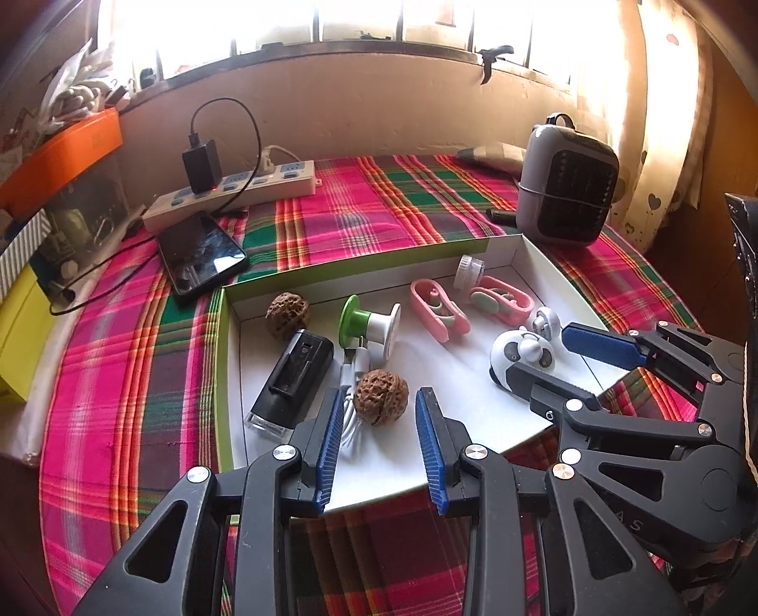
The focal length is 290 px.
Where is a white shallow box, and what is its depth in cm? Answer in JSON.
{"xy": [474, 394], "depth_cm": 16.7}
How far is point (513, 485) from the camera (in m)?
0.062
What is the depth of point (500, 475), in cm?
6.7
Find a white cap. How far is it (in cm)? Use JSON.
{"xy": [469, 273], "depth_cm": 20.4}
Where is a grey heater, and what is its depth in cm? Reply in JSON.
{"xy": [566, 180], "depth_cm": 21.6}
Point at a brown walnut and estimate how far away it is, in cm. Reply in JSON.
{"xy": [380, 397], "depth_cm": 14.0}
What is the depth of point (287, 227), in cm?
28.1
